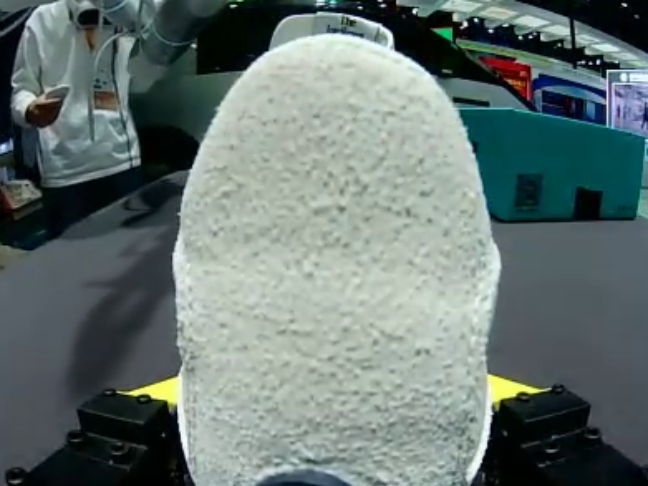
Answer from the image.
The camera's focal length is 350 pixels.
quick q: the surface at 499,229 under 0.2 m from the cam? no
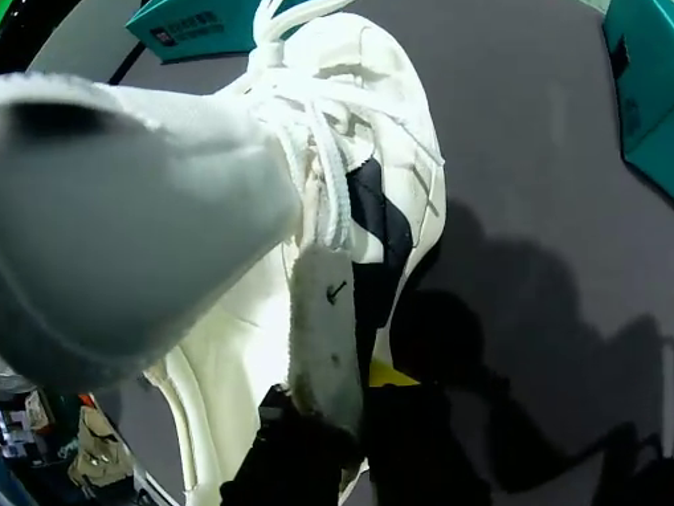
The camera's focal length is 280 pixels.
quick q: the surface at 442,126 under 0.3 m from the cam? yes
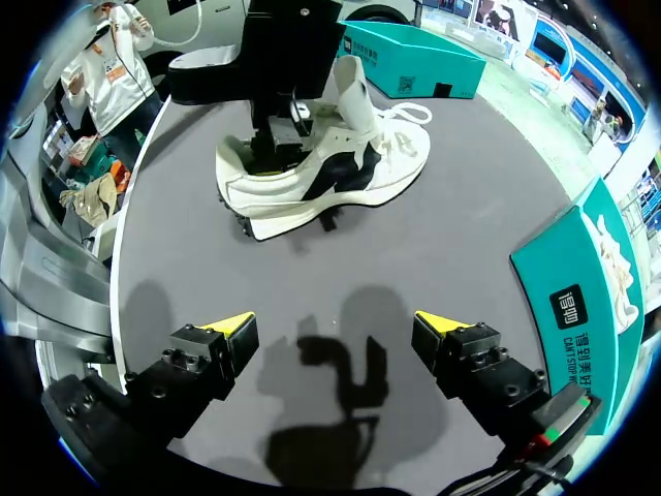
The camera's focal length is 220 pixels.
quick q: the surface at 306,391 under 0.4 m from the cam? yes
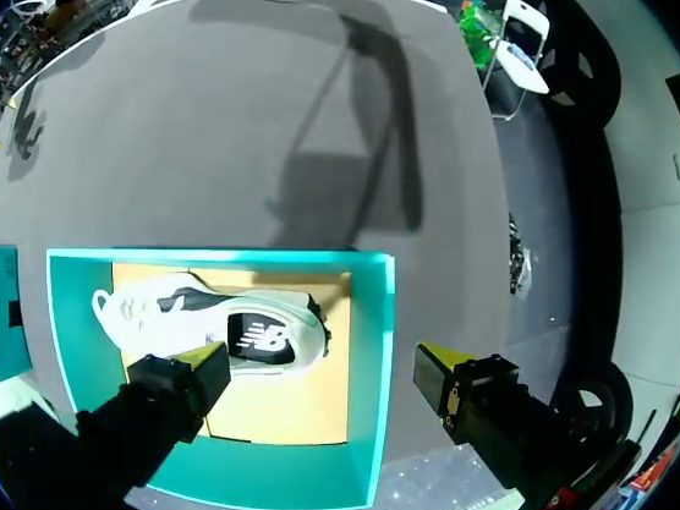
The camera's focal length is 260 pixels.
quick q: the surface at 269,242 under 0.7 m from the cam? yes
